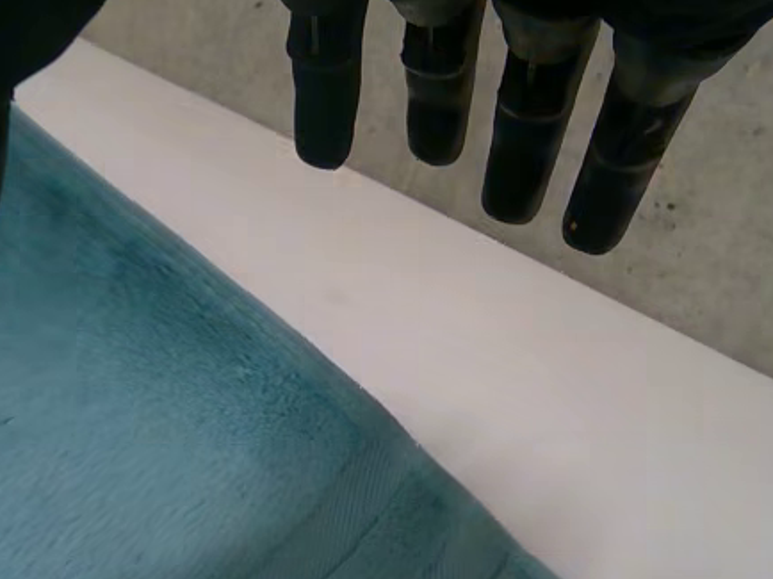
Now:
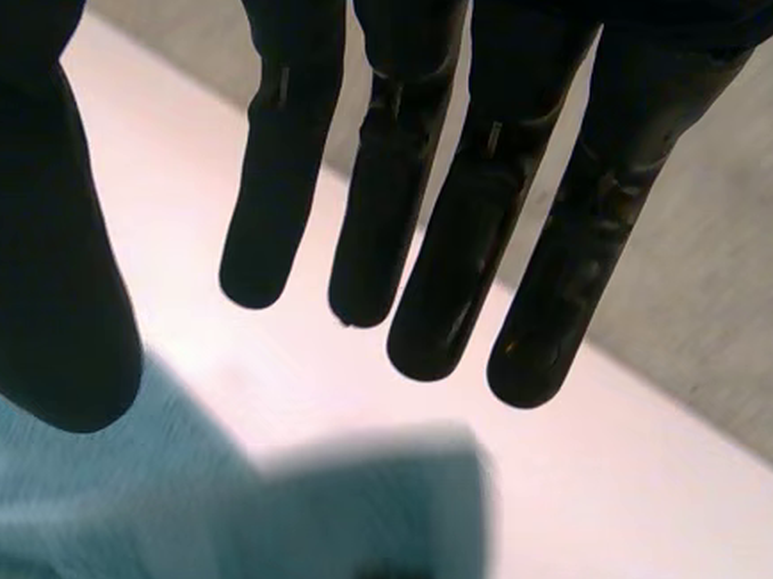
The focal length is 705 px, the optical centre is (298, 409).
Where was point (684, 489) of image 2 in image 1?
out of view
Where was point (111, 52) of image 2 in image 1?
[189, 113]
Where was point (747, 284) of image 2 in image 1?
out of view
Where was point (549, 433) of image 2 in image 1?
[721, 471]
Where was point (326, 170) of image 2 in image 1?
[420, 205]
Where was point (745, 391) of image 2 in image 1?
out of view
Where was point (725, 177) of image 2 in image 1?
out of view
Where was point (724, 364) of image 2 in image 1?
out of view
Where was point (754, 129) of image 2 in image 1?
out of view
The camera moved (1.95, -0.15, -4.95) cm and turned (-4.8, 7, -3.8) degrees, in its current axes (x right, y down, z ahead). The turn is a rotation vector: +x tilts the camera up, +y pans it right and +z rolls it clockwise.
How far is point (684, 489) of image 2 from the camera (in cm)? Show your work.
In image 1: out of view, so can't triangulate
Depth: about 48.1 cm
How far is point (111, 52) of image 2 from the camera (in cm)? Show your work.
In image 1: (189, 113)
Lens distortion: small
With the camera's turn undone = (189, 113) rotated by (4.8, -7, 3.8) degrees = (116, 22)
Parallax in y = 22 - 52 = -30 px
Pixels from centre = 22 - 409 = -387 px
Depth = (focal length * move down - pixels from centre * move ahead) / parallax = (705 * (-0.15) - (-387) * (-4.95)) / (-30) = (-105.75 - 1915.65) / (-30) = -2021.4 / (-30) = 67.4 cm
